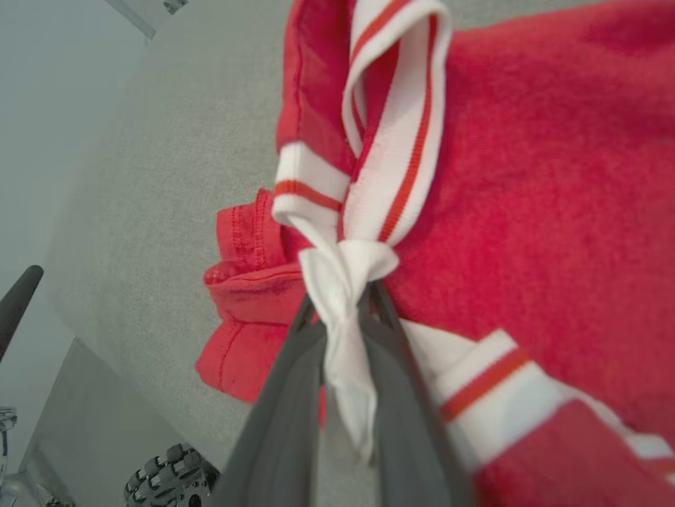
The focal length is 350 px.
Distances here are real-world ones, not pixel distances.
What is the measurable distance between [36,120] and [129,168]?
2.078ft

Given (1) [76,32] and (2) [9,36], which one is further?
(1) [76,32]

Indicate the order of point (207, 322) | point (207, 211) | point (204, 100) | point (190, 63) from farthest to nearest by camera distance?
point (190, 63)
point (204, 100)
point (207, 211)
point (207, 322)

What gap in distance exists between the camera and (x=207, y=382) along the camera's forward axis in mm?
207

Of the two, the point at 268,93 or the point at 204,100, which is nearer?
the point at 268,93

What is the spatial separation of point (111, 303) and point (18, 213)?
0.683 m

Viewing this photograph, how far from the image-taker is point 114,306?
0.303 meters

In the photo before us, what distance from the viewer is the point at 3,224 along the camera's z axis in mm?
723

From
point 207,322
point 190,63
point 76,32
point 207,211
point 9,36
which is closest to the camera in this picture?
point 207,322

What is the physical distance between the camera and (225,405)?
0.210 m

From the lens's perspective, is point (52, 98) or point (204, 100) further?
point (52, 98)

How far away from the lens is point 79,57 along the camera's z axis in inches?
30.76

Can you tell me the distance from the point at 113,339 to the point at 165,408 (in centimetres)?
9.9

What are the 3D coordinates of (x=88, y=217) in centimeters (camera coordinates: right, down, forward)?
(-27.9, -4.0, 37.6)

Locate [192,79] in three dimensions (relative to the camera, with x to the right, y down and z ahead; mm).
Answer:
(-154, -185, 360)

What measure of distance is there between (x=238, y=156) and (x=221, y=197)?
35 millimetres

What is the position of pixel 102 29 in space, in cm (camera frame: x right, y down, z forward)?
(-57.7, -55.0, 80.7)

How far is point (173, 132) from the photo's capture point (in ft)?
1.101

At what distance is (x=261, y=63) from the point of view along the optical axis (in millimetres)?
300

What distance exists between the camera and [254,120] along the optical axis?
273mm

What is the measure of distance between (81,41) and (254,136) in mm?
852

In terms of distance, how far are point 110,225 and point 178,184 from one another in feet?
0.354

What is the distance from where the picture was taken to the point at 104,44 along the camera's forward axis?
81.6 cm
